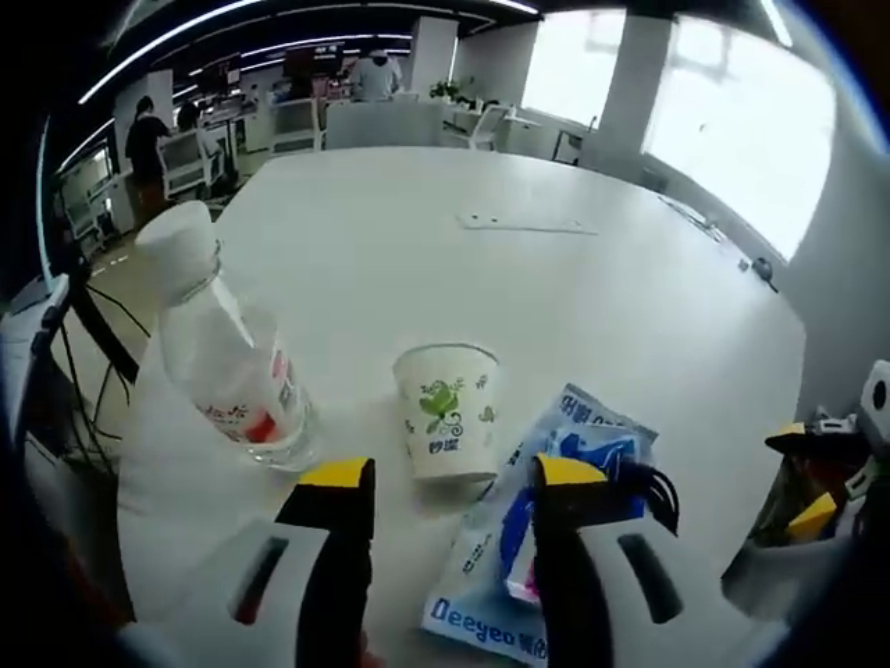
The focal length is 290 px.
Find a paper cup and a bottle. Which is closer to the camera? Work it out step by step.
Paper cup: at (447, 382), depth ≈ 16.9 cm
Bottle: at (224, 351), depth ≈ 8.4 cm
Compare the depths: 8.4 < 16.9
Closer to the camera: bottle
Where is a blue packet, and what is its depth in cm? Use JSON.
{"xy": [588, 437], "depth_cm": 18.3}
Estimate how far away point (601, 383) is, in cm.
26.1
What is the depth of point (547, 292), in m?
0.346
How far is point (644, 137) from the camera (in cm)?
183.7
